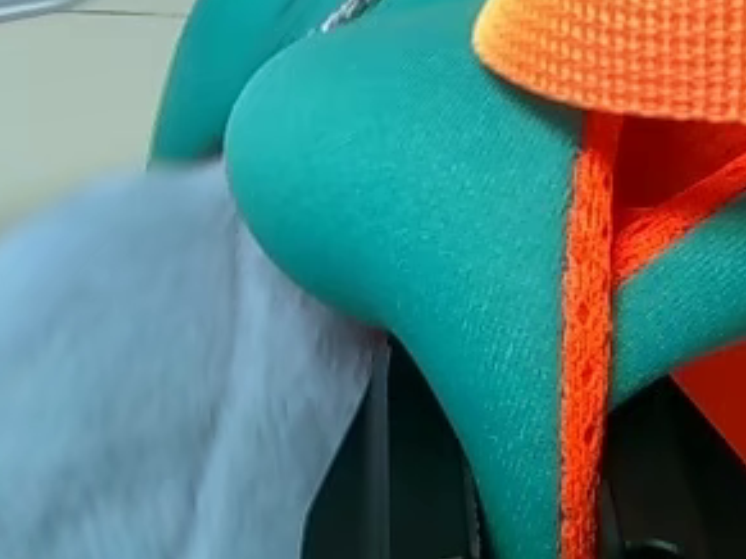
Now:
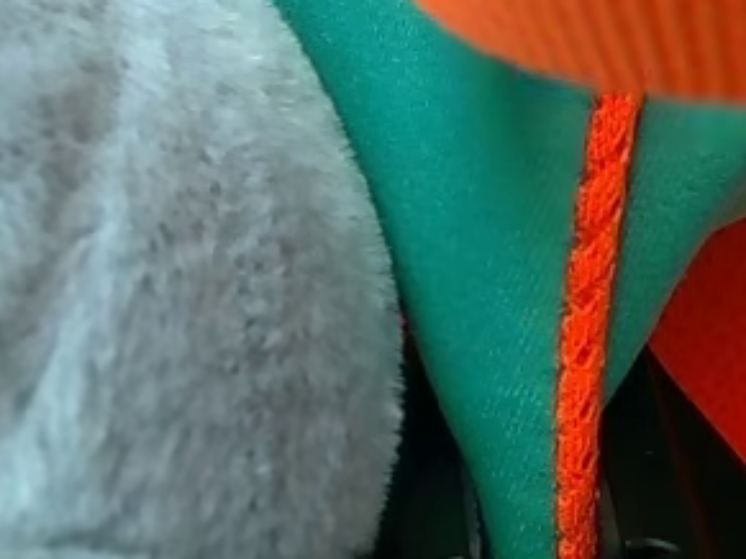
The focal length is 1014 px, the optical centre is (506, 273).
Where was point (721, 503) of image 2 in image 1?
on the gripper
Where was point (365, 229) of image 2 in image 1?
out of view
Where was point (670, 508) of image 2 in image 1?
on the gripper
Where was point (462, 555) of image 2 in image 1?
on the gripper
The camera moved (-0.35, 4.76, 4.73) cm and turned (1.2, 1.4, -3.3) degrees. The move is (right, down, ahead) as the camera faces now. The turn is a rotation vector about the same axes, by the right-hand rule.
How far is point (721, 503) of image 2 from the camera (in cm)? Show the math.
In image 1: it moves with the camera, so can't triangulate
Depth by eye: about 9.4 cm
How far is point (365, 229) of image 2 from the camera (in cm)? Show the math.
In image 1: out of view, so can't triangulate
Depth by eye: about 9.3 cm
